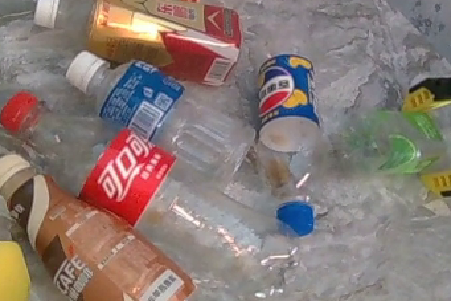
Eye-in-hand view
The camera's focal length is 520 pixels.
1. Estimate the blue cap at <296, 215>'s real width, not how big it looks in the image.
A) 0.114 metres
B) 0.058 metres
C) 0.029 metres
C
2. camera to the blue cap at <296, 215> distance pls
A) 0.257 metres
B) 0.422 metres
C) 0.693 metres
B
